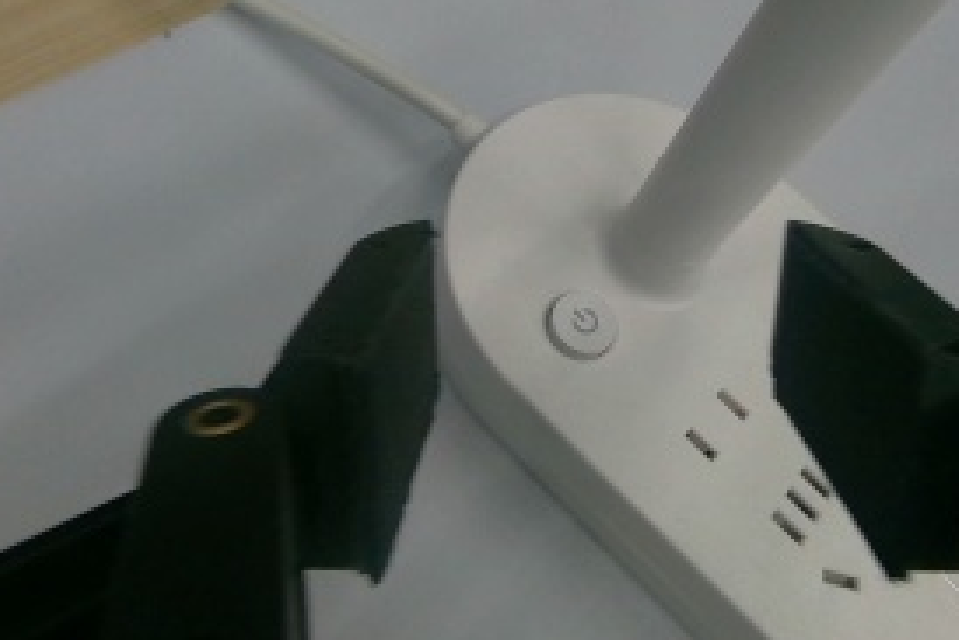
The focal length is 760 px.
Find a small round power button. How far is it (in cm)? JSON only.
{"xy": [582, 320], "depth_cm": 16.8}
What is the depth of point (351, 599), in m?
0.158
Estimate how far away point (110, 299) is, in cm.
17.7
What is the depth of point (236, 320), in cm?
18.2
